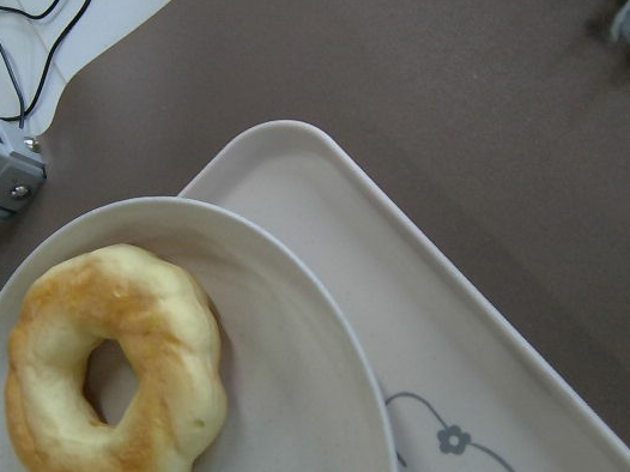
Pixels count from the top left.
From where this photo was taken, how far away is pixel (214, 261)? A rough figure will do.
22 centimetres

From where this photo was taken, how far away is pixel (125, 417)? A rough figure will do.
20 centimetres

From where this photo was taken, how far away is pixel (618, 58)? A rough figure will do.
20 centimetres

